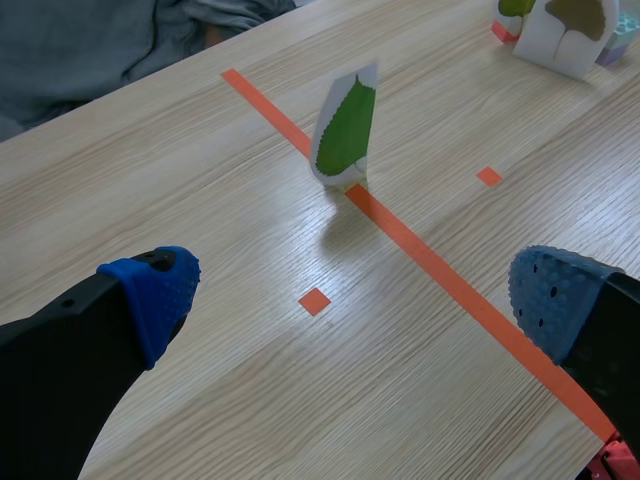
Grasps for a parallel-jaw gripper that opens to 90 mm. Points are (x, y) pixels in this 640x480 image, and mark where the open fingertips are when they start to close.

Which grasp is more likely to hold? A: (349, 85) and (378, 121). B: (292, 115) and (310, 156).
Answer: A

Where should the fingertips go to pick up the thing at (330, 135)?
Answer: [[304, 131], [381, 77]]

